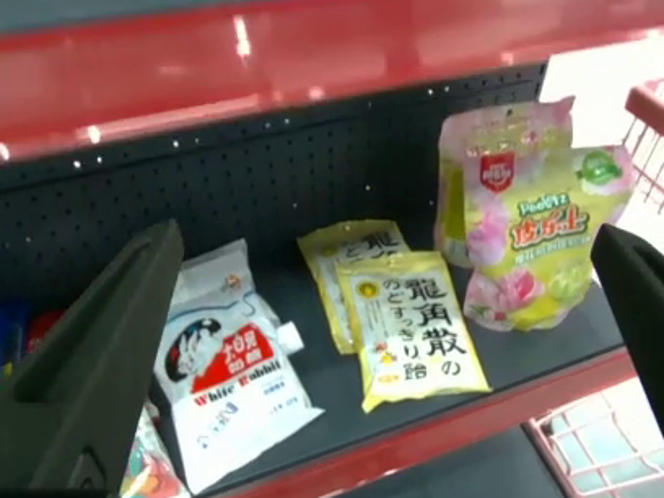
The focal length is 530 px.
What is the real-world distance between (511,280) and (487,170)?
12.2 centimetres

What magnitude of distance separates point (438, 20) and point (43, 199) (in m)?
0.48

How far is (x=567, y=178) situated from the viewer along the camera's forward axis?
513 millimetres

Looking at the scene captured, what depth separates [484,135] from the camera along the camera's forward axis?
553mm

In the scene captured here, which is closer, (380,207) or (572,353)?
(572,353)

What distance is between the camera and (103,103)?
0.664 ft

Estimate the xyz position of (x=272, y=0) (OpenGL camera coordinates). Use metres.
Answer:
(-0.023, 0.096, -0.209)

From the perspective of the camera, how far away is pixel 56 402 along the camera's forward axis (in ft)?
0.26

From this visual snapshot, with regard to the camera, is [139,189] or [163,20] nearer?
[163,20]

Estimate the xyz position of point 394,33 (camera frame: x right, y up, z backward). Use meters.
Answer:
(0.026, 0.090, -0.223)

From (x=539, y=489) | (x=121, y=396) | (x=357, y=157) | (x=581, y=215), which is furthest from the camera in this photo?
(x=539, y=489)

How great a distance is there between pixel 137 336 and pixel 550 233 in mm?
503

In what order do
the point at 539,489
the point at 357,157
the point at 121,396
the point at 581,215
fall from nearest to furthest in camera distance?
1. the point at 121,396
2. the point at 581,215
3. the point at 357,157
4. the point at 539,489

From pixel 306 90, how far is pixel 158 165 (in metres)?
0.40

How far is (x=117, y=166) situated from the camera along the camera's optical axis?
1.841 feet

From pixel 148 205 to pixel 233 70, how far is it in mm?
422

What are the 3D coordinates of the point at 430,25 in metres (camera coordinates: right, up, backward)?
(0.042, 0.094, -0.226)

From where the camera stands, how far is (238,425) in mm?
500

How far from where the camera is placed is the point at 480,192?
514 millimetres

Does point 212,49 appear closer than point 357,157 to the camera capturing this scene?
Yes

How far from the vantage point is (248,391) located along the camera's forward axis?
0.52m

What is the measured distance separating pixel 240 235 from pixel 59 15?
474 mm

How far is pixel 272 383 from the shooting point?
521 millimetres
